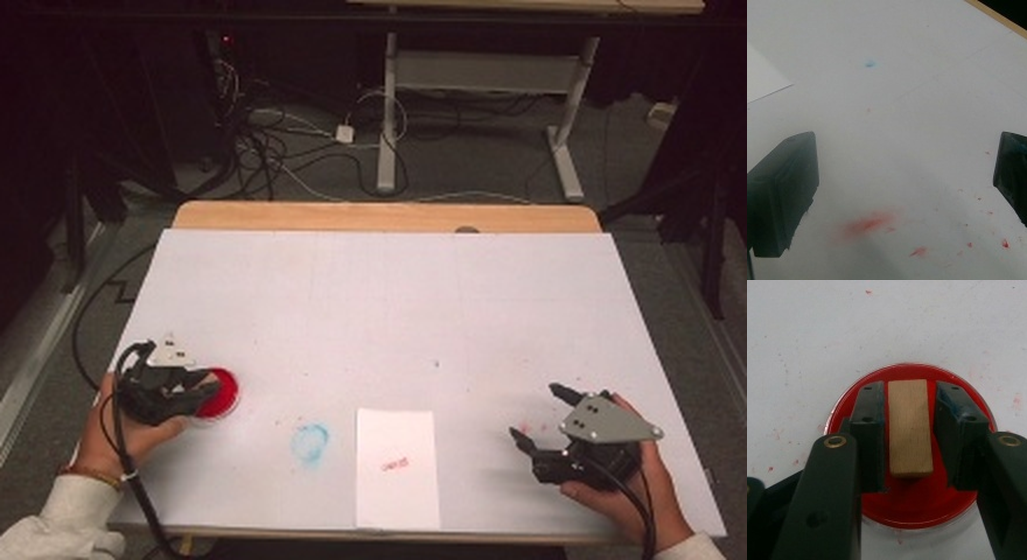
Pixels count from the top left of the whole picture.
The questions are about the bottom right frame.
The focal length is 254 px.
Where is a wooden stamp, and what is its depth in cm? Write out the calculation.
Position in the image: (910, 425)
Edges: (906, 381), (911, 477)
Apparent size = √((911 - 906)² + (477 - 381)²) = 96 px
Physical size ≈ 3.9 cm
Distance from the camera = focal length · physical size / apparent size = 254 · 3.9 / 96 = 10.3 cm
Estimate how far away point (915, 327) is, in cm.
14.9
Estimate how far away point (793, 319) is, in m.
0.16
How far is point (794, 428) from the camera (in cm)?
13.4
